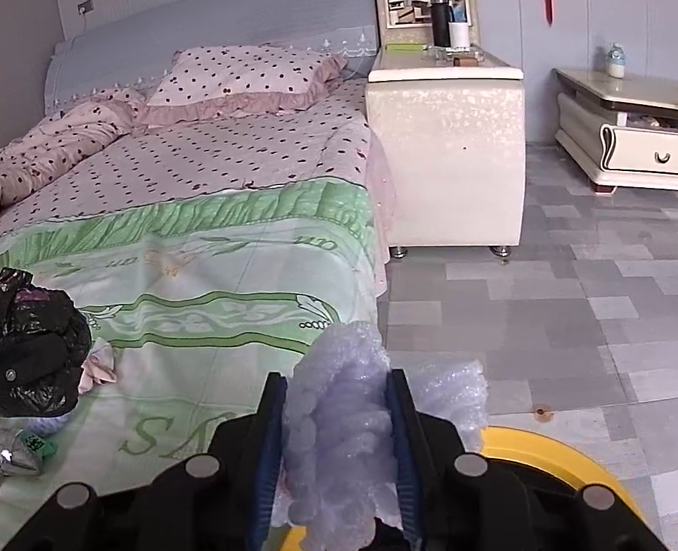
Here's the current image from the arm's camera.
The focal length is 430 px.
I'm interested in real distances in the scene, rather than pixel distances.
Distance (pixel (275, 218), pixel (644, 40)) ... 2.4 m
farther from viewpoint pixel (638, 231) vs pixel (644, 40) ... Pixel (644, 40)
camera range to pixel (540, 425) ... 0.8 m
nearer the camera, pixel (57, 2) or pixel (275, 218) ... Pixel (275, 218)
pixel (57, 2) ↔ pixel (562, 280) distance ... 3.2 m
